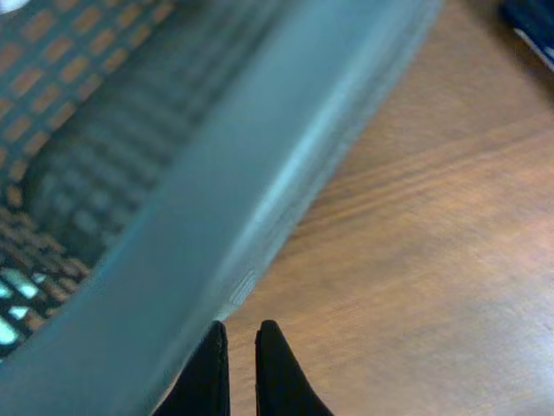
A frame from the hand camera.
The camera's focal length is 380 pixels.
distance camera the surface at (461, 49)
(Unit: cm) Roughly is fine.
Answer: About 40cm.
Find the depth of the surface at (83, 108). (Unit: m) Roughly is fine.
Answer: About 0.35m.
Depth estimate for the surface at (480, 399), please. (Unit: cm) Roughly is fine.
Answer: About 28cm.
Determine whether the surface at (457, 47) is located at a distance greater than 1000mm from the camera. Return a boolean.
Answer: False
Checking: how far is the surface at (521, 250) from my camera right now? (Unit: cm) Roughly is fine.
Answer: About 32cm.
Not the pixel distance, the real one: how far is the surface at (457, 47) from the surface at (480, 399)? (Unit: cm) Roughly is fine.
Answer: About 33cm.
